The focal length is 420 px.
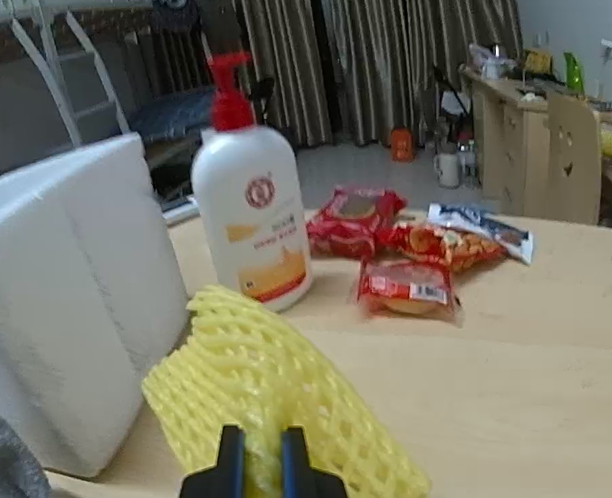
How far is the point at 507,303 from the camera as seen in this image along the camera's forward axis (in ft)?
1.022

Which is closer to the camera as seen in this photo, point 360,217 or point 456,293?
point 456,293

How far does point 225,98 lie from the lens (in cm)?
26.6

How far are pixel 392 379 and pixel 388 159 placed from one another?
312.5cm

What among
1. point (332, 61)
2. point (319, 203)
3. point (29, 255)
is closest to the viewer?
point (29, 255)

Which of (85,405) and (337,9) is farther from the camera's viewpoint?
(337,9)

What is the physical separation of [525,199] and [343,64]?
2378 mm

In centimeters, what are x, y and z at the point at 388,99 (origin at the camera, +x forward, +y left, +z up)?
(329.9, -70.6, 127.5)

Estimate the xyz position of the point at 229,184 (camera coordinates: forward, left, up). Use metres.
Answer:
(0.276, 0.051, 0.045)

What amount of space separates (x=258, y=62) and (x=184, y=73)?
0.756 metres

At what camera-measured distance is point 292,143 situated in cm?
351.1

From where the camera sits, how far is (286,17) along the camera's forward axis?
323.1 cm

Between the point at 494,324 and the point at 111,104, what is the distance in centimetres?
207.4

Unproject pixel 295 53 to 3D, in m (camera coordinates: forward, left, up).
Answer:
(3.377, 0.050, 1.739)

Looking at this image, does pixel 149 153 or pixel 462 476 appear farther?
pixel 149 153

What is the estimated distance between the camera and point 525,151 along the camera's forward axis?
1.375 m

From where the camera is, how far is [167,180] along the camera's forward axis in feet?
10.045

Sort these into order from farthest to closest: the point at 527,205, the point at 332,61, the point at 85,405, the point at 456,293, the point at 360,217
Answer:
the point at 332,61 > the point at 527,205 > the point at 360,217 > the point at 456,293 > the point at 85,405

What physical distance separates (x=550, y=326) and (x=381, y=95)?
133.90 inches

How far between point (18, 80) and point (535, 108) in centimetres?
311.8

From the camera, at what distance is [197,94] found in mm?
3435

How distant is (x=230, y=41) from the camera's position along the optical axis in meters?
3.235

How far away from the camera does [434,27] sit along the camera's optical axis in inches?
118.18
